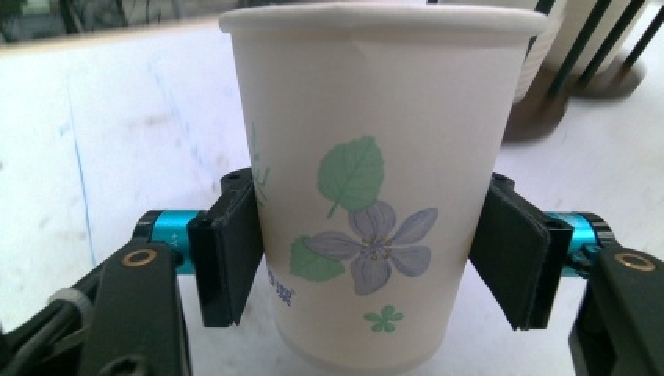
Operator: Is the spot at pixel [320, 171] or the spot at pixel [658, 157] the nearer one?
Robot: The spot at pixel [320, 171].
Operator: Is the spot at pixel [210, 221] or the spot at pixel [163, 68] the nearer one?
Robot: The spot at pixel [210, 221].
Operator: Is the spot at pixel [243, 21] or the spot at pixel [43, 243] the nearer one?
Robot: The spot at pixel [243, 21].
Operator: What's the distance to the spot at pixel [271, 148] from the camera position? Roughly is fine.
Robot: 71 mm.
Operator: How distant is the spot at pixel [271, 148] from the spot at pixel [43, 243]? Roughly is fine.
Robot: 131 mm.
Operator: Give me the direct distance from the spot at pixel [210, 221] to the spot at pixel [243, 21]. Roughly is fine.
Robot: 41 mm.
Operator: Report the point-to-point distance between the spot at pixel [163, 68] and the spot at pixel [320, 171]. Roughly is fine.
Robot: 229 mm.
